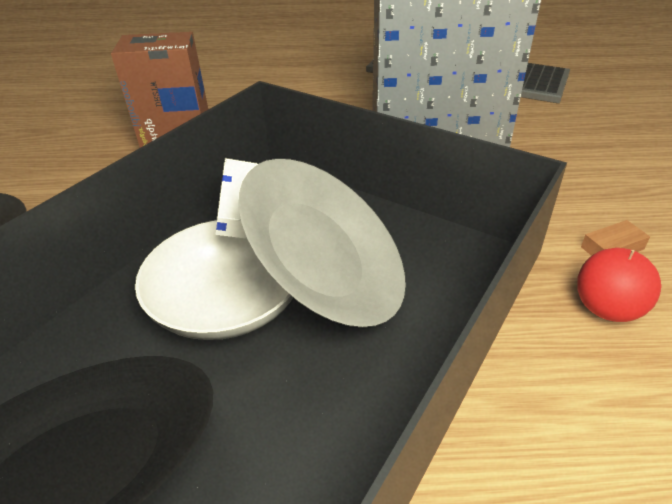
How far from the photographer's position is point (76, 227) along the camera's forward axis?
536mm

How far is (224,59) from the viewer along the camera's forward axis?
3.529ft

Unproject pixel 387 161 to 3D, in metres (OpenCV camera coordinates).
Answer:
(0.064, -0.112, 0.651)

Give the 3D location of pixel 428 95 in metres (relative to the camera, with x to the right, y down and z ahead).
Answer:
(0.124, -0.209, 0.702)

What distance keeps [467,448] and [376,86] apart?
0.477 meters

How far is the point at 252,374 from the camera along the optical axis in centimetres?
48.8

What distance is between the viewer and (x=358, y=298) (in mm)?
513

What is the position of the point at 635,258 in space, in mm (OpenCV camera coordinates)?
(285, 6, 493)

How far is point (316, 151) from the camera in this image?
70.9cm

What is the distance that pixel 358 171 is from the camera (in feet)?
2.256

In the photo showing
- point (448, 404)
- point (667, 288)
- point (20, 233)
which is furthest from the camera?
point (667, 288)

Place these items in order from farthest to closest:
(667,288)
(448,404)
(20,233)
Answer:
(667,288) → (20,233) → (448,404)

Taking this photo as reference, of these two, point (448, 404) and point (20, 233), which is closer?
point (448, 404)

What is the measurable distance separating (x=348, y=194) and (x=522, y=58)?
1.009 feet

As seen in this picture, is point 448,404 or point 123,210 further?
point 123,210

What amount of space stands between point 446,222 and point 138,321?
0.369 metres

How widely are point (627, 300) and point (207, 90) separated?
2.545ft

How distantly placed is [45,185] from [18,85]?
38.7 centimetres

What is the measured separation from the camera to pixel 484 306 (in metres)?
0.384

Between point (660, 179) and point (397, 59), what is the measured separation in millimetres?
398

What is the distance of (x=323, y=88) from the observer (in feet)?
3.150

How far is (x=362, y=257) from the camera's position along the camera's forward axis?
0.561m
